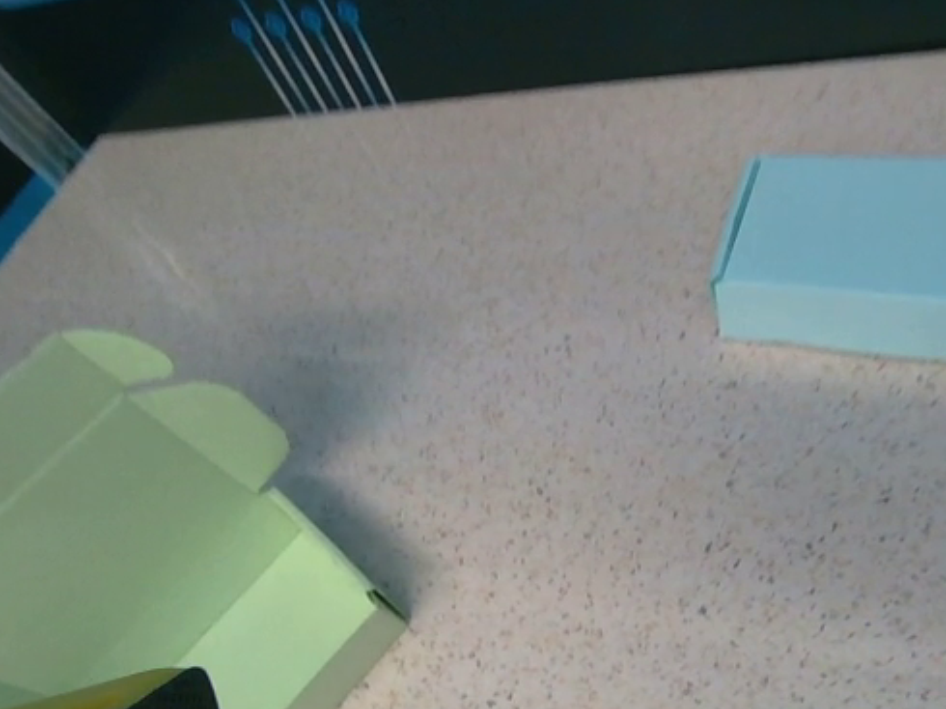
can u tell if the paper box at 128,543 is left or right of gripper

Left

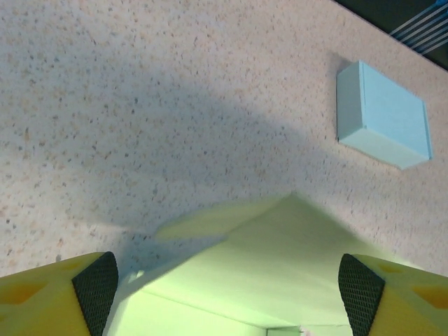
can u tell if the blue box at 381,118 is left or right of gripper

Right

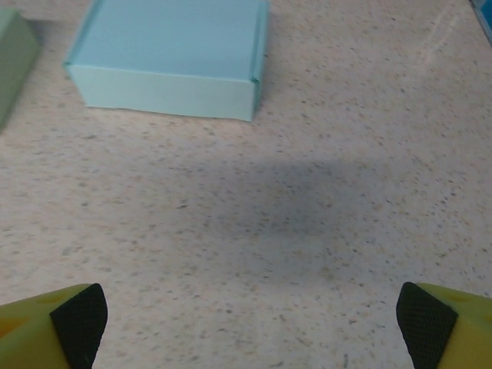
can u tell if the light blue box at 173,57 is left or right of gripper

Left

